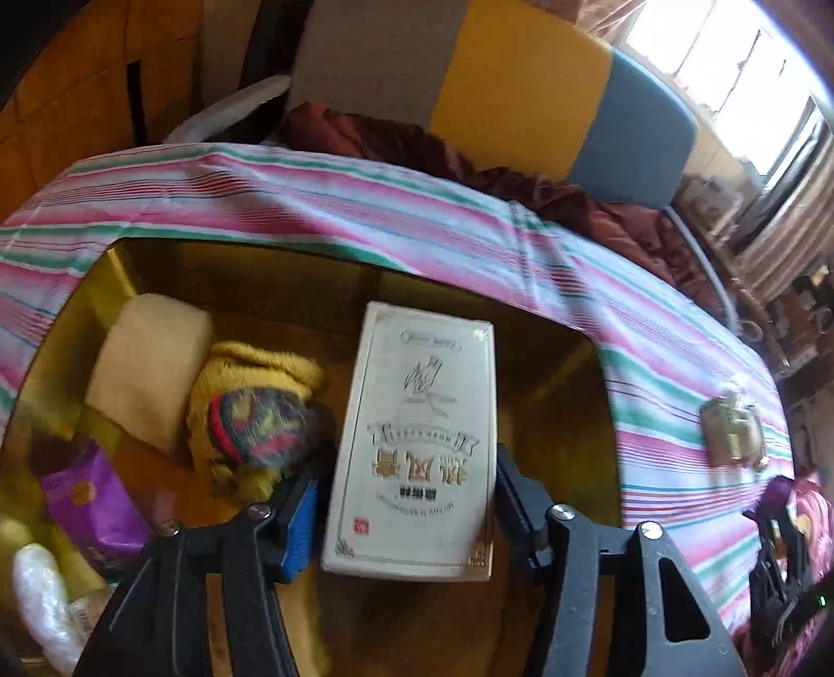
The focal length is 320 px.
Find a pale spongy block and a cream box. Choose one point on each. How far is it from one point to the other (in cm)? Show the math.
Pale spongy block: pixel (146, 365), depth ≈ 10.4 cm
Cream box: pixel (417, 443), depth ≈ 9.3 cm
Difference across the image ≈ 11.8 cm
Depth difference = 10.4 − 9.3 = 1.1 cm
Total distance = √(difference across the image² + depth difference²) = √(11.8² + 1.1²) = 11.9 cm
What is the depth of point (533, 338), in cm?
14.6
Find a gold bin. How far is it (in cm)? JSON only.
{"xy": [568, 334], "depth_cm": 13.8}
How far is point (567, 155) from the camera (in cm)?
61.4
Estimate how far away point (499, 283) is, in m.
0.219
